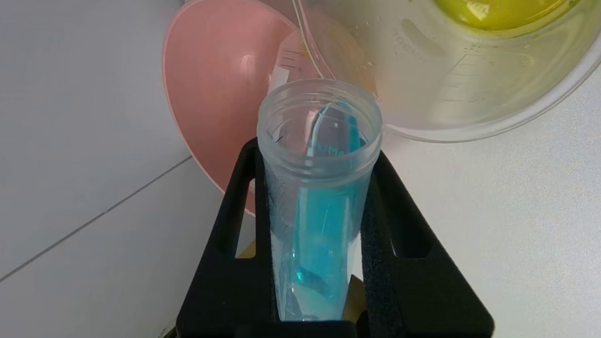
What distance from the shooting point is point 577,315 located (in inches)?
9.51

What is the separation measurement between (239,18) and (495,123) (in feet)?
0.546

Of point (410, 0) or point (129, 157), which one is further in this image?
point (129, 157)

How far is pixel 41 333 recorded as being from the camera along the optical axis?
14.16 inches

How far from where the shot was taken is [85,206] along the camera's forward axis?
323 millimetres

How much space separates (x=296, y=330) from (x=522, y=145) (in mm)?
193

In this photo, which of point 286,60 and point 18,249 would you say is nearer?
point 286,60

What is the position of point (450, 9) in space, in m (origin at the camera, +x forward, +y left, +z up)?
(0.183, -0.076, 0.081)

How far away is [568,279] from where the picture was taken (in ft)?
0.759

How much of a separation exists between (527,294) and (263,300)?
254 millimetres

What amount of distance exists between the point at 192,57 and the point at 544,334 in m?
0.314

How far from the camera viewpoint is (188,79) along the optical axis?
0.246 m

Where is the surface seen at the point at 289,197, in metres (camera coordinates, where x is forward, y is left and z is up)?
(0.106, 0.004, -0.008)

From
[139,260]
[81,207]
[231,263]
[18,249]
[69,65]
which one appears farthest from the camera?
[139,260]

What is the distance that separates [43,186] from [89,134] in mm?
55

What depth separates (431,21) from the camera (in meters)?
0.191

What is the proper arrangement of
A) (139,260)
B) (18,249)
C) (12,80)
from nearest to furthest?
1. (12,80)
2. (18,249)
3. (139,260)

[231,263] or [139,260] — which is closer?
[231,263]

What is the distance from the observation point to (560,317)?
0.250 meters

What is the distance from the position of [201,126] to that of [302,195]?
0.182 meters

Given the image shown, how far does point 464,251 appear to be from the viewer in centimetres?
26.8

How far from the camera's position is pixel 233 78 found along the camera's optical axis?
0.263 meters

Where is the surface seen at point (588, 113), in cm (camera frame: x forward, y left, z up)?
(17.9, -13.9, 2.7)
